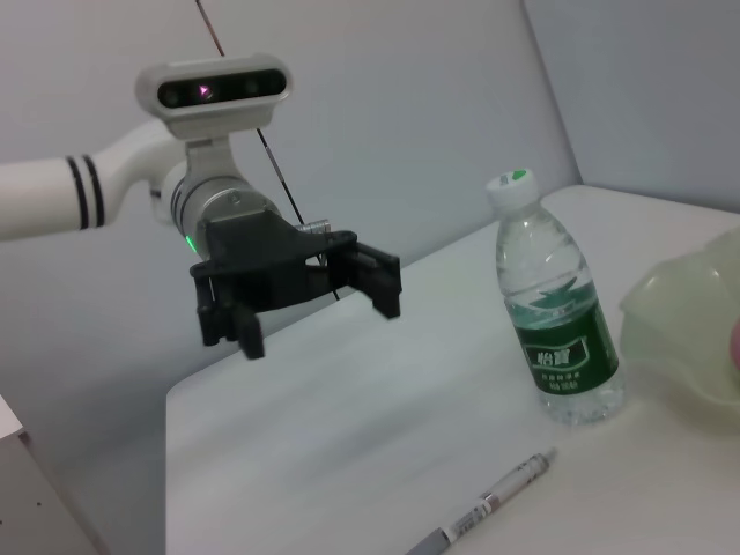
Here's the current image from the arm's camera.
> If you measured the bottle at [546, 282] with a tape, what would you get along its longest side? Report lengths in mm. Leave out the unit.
177
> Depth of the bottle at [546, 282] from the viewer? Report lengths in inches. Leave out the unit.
17.6
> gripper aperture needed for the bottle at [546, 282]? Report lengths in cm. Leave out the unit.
5.7
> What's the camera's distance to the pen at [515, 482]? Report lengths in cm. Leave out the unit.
44.8
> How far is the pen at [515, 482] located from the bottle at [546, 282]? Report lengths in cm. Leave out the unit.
12.9
